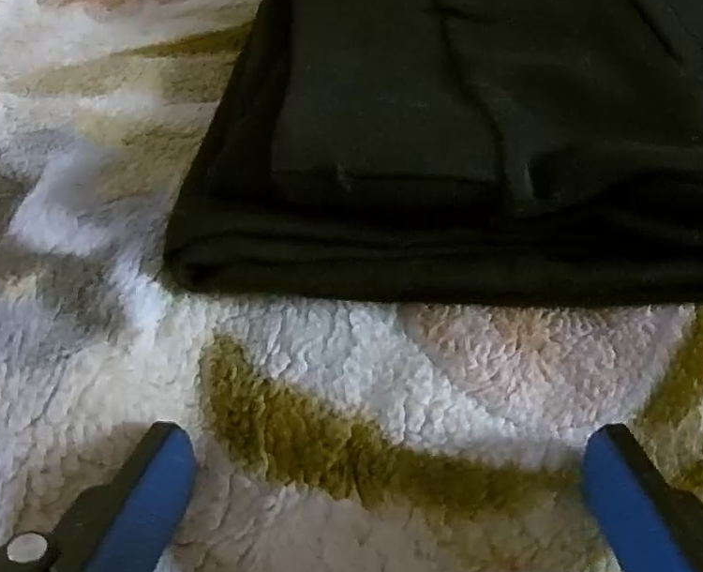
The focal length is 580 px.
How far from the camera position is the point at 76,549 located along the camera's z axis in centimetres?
7.0

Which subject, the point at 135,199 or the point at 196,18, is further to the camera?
the point at 196,18

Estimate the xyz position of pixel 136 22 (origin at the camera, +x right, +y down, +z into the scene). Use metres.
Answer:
(-0.093, -0.111, 0.215)

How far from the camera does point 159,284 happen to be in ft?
0.448

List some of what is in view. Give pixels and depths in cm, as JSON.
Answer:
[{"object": "black pants", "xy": [526, 116], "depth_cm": 12.7}, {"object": "fleecy floral blanket", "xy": [395, 566], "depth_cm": 9.7}]

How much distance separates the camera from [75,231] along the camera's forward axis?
0.144 metres

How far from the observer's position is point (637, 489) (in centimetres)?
8.2

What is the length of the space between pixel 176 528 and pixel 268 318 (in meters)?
0.054

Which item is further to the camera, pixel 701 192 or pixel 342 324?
pixel 342 324

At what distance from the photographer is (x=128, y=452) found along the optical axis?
0.356ft

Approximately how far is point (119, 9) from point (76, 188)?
4.69 inches

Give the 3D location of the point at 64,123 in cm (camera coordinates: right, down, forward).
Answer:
(-9.7, -5.4, 17.1)

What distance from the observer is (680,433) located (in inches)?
4.33

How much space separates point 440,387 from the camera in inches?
4.83

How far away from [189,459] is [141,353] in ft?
0.097

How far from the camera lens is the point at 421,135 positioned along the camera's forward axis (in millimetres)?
125

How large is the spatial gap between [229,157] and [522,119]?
7.2cm
